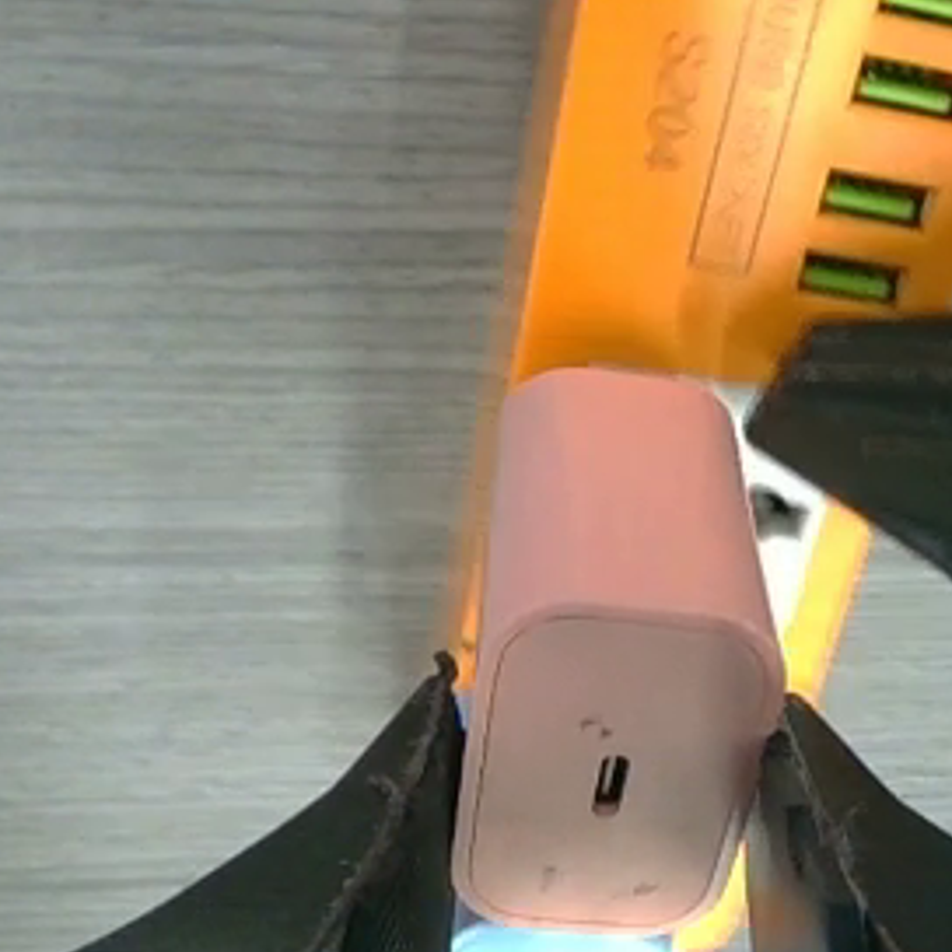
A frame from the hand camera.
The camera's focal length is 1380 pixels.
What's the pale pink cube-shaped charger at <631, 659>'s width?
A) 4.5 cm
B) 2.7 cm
B
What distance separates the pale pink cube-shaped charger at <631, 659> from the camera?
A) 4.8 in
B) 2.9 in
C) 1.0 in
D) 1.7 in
A
